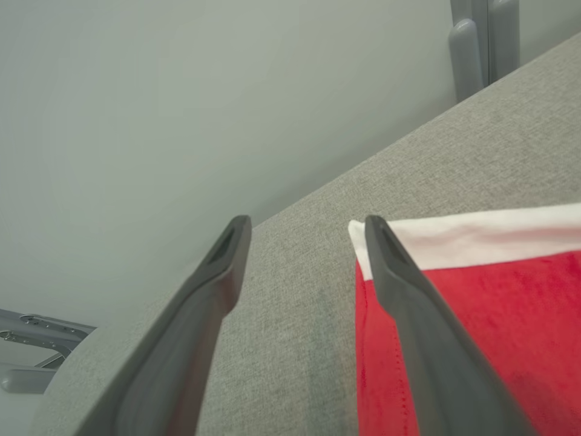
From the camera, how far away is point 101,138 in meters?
0.40

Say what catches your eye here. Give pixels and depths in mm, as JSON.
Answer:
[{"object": "garment", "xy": [517, 338], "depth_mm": 97}]

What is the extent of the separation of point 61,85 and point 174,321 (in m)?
0.40

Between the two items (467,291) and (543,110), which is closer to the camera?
(467,291)

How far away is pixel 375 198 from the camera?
0.17 meters

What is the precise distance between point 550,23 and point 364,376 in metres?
0.59

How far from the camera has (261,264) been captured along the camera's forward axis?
0.19 meters

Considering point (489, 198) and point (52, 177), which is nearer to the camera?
point (489, 198)

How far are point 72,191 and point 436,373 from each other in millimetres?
537

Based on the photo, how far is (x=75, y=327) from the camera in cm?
71.6

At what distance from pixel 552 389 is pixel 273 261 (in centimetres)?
13.8

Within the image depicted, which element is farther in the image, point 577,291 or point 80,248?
point 80,248

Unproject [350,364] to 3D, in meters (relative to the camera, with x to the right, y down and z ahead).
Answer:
(0.026, 0.064, 0.129)

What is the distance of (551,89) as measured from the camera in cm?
15.4

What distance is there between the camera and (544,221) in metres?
0.11

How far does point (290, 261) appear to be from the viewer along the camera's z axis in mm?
178

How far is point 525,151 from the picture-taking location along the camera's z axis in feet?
0.46

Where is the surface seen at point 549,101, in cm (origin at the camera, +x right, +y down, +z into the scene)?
(14.1, -6.4, 15.0)
